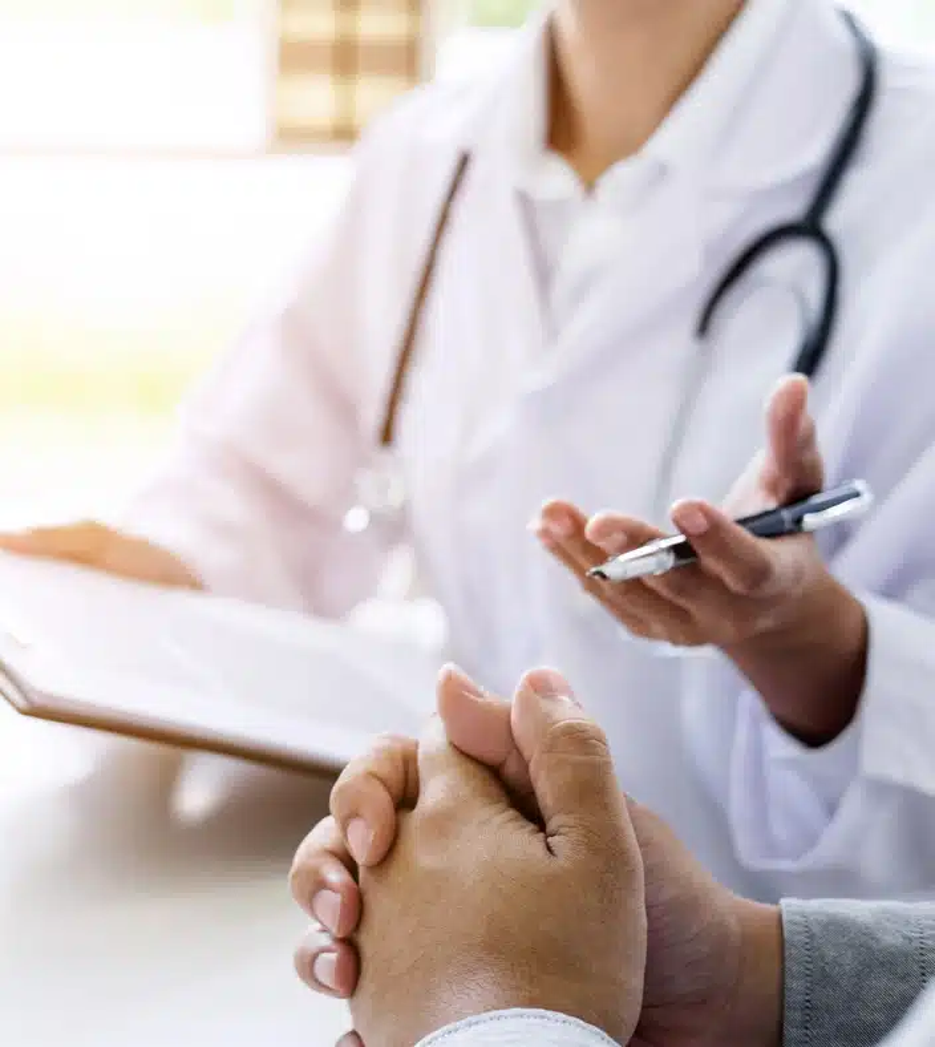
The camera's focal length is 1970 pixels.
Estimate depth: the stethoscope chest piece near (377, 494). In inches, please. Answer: 48.8 in
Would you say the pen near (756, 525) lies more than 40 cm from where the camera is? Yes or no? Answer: Yes
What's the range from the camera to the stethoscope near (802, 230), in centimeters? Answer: 105.2 cm
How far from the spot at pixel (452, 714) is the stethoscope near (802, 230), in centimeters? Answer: 41.0 cm
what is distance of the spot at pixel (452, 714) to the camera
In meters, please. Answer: 0.769 m
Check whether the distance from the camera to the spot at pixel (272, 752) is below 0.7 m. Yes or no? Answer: No
